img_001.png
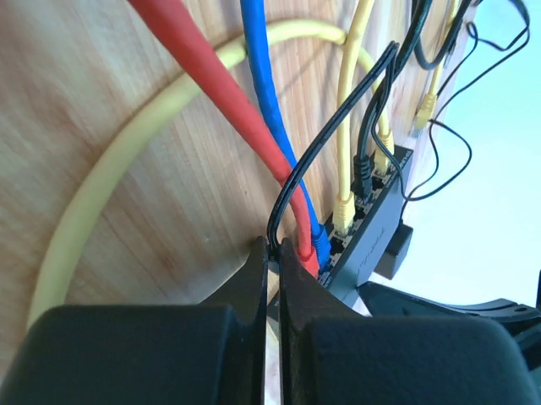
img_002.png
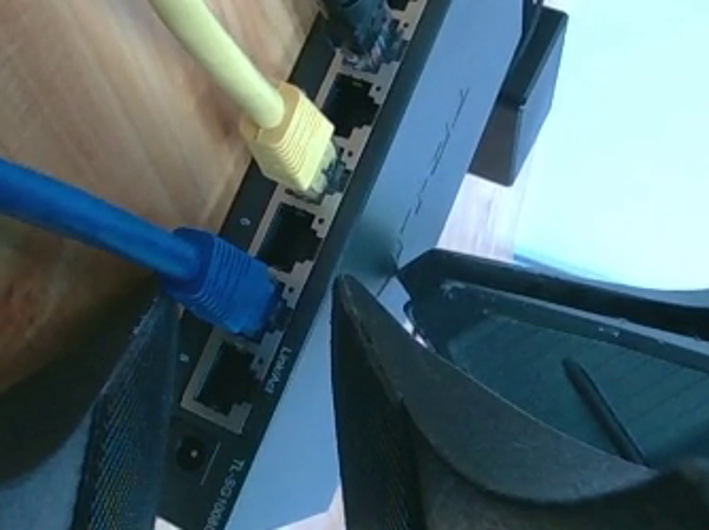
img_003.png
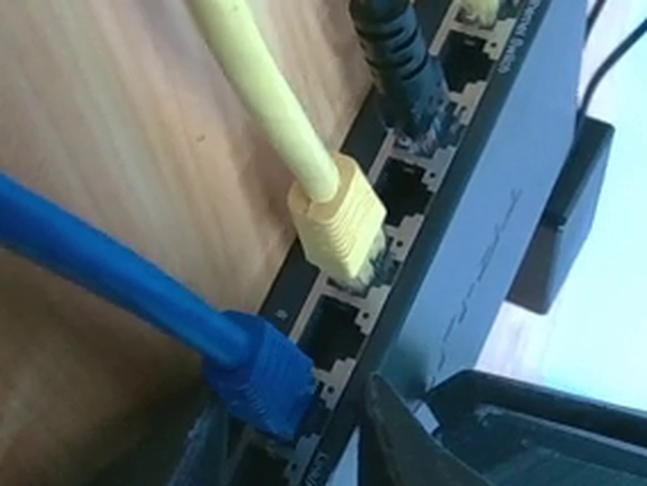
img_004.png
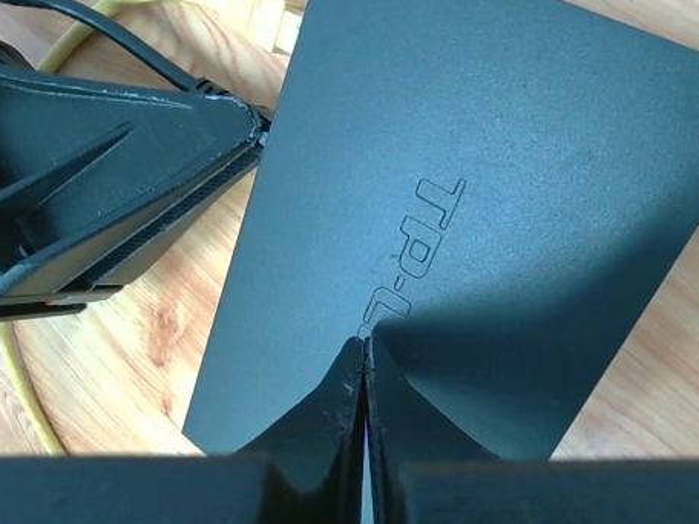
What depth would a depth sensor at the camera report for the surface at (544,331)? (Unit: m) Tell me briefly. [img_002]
Depth: 0.189 meters.
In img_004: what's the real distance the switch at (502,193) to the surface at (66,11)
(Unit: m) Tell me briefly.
approx 0.164 meters
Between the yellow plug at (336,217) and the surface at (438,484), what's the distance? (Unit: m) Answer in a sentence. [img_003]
They're about 0.050 meters apart.
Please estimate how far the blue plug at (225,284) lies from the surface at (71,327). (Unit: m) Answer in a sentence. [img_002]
My estimate is 0.025 meters.
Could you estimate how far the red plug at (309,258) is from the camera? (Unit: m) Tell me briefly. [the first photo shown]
Looks like 0.163 meters.
